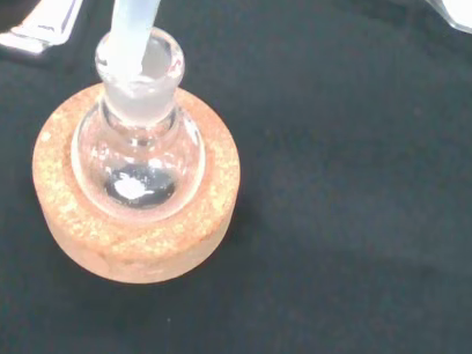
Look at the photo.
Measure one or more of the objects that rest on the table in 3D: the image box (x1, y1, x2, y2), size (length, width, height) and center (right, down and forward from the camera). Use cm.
clear glass vessel: [71, 28, 205, 223]; [4.8, 3.5, 8.8]; [-3.4, -0.7, 25.9] cm

